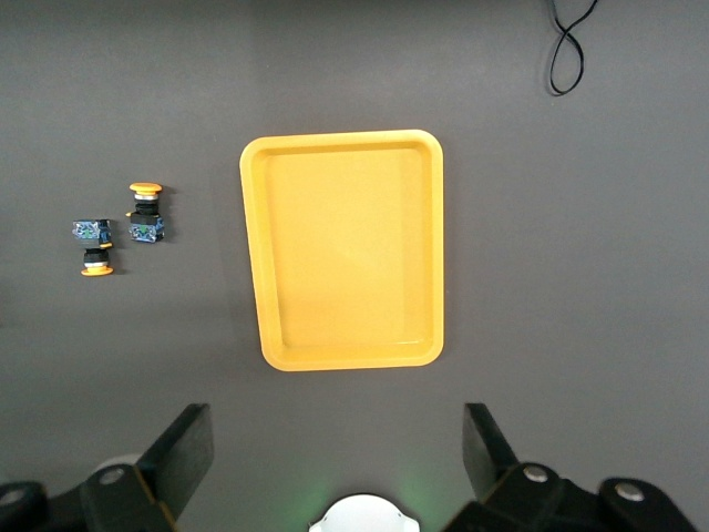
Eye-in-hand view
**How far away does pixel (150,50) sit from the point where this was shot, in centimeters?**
55.4

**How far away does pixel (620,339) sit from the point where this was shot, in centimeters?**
64.7

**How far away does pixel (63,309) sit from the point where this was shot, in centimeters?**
64.9

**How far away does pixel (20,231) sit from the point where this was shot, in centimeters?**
61.9

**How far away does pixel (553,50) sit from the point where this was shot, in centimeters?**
54.7

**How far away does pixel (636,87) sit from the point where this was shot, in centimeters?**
55.7

